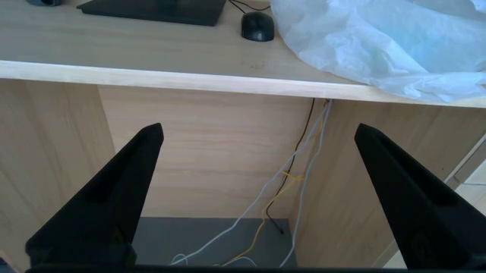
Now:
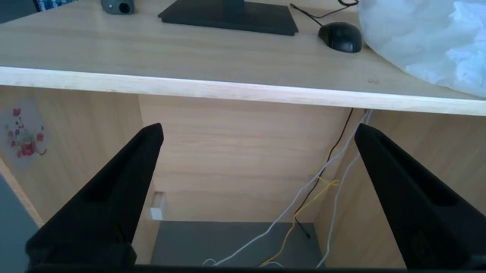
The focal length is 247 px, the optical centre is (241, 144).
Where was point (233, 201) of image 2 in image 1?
[204, 196]
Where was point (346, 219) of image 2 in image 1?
[312, 215]
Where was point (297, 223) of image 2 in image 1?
[269, 219]
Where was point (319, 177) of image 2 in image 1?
[285, 173]
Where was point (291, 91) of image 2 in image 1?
[159, 75]
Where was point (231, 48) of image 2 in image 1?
[134, 37]
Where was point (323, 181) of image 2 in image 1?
[290, 177]
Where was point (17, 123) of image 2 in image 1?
out of view
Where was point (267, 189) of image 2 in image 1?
[237, 185]
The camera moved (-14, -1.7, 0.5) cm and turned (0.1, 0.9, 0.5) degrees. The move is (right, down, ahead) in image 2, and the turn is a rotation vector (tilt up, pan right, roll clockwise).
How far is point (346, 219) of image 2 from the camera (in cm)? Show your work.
In image 1: (312, 215)
Lens distortion: small
With the camera's turn undone = (312, 215) rotated by (-0.1, -0.9, -0.5) degrees = (308, 215)
Shift in x = 308 − 346 = -38 px
Pixels from centre = 308 − 241 = 67 px
Depth = (focal length × move right − pixels from centre × move ahead) ÷ shift = (247 × (-14) − 67 × 0.5) ÷ (-38) = (-3458 − 33.5) ÷ (-38) = -3491.5 ÷ (-38) = 91.9 cm
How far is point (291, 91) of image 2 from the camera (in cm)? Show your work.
In image 1: (159, 75)
Lens distortion: small
With the camera's turn undone = (159, 75) rotated by (-0.1, -0.9, -0.5) degrees = (154, 76)
Shift in x = 154 − 291 = -137 px
Pixels from centre = 154 − 241 = -87 px
Depth = (focal length × move right − pixels from centre × move ahead) ÷ shift = (247 × (-14) − (-87) × 0.5) ÷ (-137) = (-3458 − (-43.5)) ÷ (-137) = -3414.5 ÷ (-137) = 24.9 cm
